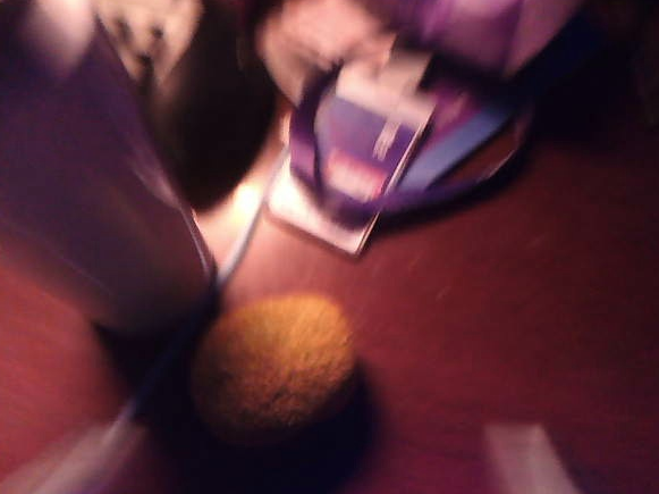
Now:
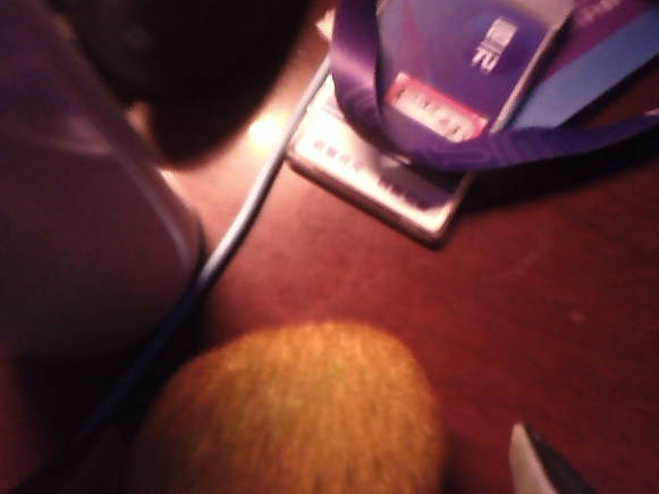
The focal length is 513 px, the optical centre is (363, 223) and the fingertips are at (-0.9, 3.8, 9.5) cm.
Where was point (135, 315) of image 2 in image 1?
[182, 301]
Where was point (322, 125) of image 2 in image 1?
[285, 193]
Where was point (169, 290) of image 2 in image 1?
[198, 289]
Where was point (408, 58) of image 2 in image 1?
[335, 152]
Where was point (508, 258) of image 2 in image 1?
[399, 264]
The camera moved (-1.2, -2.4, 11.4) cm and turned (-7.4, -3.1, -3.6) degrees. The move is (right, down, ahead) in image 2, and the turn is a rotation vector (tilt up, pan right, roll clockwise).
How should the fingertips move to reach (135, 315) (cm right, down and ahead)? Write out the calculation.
In image 1: (182, 301)
Lens distortion: small
With the camera's turn undone = (182, 301) rotated by (7.4, 3.1, 3.6) degrees = (212, 223)
Shift in y = 223 - 315 = -92 px
Pixels from centre = 223 - 223 = 0 px
Depth = (focal length * move down - pixels from centre * move ahead) / shift = (513 * (-2.4) - 0 * 11.4) / (-92) = (-1231.2 - 0) / (-92) = -1231.2 / (-92) = 13.4 cm
Right of the camera = (x - centre x) * depth / focal length = (135 - 363) * 13.4 / 513 = -6.0 cm
Down from the camera = (y - centre y) * depth / focal length = (315 - 223) * 13.4 / 513 = 2.4 cm
Offset = (right, down, depth) - fingertips = (-6.0, 2.4, 13.4) - (-0.9, 3.8, 9.5) = (-5.1, -1.4, 3.9) cm
Would closing now pinch that exact spot? no
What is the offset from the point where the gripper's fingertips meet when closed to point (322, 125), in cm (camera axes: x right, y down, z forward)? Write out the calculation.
In image 1: (285, 193)
Lens distortion: small
With the camera's turn undone = (285, 193) rotated by (7.4, 3.1, 3.6) degrees = (316, 122)
Shift in x = 316 - 322 = -6 px, too small to triangulate
Depth by eye: about 17.3 cm
Right of the camera = (x - centre x) * depth / focal length = (322 - 363) * 17.3 / 513 = -1.4 cm
Down from the camera = (y - centre y) * depth / focal length = (125 - 223) * 17.3 / 513 = -3.3 cm
Offset = (right, down, depth) - fingertips = (-1.4, -3.3, 17.3) - (-0.9, 3.8, 9.5) = (-0.5, -7.1, 7.8) cm
Would closing now pinch that exact spot? no
